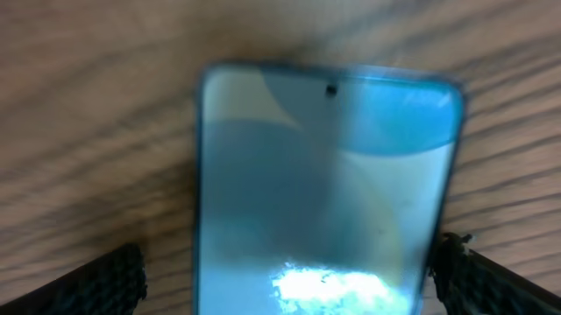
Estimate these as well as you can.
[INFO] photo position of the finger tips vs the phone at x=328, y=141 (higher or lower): Lower.
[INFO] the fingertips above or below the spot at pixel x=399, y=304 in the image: Above.
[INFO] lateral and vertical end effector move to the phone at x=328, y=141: 0.01 m to the right / 0.04 m up.
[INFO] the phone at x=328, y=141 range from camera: 0.08 m.
